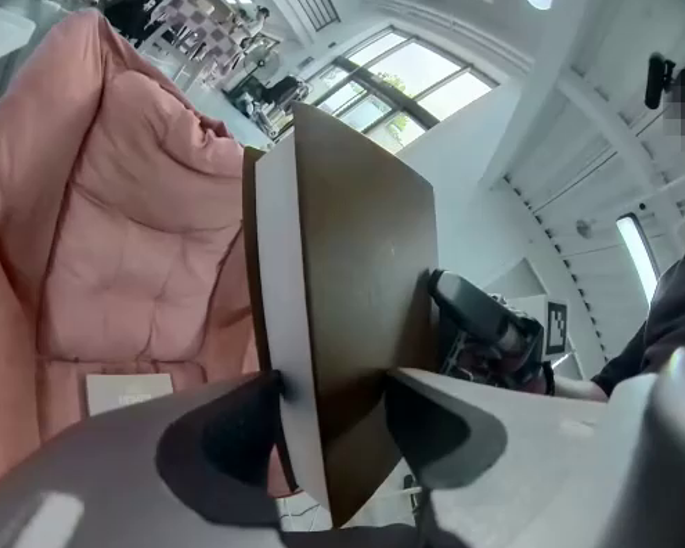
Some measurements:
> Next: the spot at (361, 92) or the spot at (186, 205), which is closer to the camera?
the spot at (186, 205)
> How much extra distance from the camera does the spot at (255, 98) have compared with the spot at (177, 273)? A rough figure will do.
approx. 11ft
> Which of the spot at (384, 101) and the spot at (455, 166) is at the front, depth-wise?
the spot at (455, 166)
